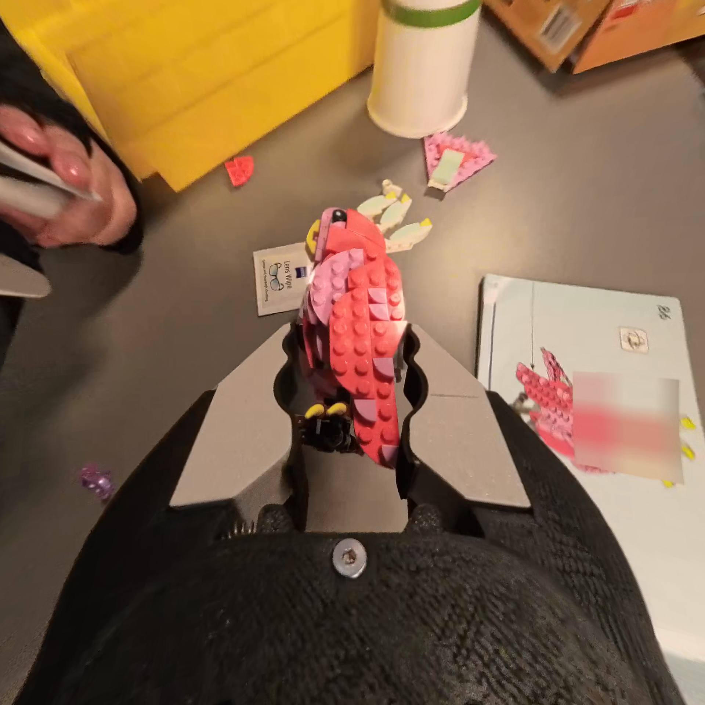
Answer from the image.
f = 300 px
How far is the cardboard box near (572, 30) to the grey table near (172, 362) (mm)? about 418 millimetres
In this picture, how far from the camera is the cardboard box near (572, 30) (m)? about 0.248 metres
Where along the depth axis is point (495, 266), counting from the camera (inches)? about 8.5 inches
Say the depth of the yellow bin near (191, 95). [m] about 0.212 metres
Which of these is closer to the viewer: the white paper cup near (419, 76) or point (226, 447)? point (226, 447)
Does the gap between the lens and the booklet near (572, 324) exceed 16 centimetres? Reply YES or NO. YES
